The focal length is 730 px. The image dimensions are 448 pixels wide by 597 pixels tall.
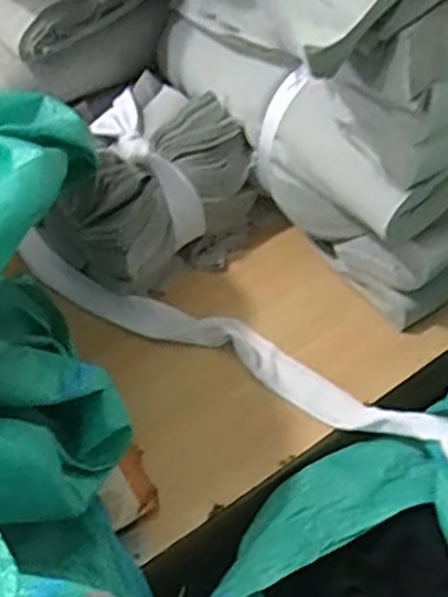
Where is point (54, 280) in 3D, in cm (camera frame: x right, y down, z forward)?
(-18.5, -1.9, 79.1)

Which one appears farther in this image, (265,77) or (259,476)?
(265,77)

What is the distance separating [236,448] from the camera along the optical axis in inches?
28.18

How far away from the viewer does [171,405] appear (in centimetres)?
74.7

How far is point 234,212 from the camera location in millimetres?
865

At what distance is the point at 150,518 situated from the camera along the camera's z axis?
66.2 cm

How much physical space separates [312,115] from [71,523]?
46.0 cm

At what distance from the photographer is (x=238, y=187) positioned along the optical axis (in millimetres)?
850

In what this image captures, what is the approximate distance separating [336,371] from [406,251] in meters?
0.145

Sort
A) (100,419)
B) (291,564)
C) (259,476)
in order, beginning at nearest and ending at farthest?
(100,419) < (291,564) < (259,476)

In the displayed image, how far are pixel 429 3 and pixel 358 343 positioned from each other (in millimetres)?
348

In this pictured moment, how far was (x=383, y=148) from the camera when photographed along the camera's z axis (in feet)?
2.260

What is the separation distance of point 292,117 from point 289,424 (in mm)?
316

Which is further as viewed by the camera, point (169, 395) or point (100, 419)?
point (169, 395)

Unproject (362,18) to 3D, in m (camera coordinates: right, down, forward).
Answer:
(0.100, -0.202, 0.558)

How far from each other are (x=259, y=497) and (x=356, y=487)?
0.304 feet

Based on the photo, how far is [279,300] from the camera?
843 millimetres

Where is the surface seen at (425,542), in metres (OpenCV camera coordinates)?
(0.181, 0.219, 0.648)

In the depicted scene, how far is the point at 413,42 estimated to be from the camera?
58.0 cm

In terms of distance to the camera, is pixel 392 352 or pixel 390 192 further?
pixel 392 352

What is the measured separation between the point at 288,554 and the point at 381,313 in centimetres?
31.0

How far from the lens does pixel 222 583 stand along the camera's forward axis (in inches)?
23.05

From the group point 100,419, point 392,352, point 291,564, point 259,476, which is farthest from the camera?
point 392,352
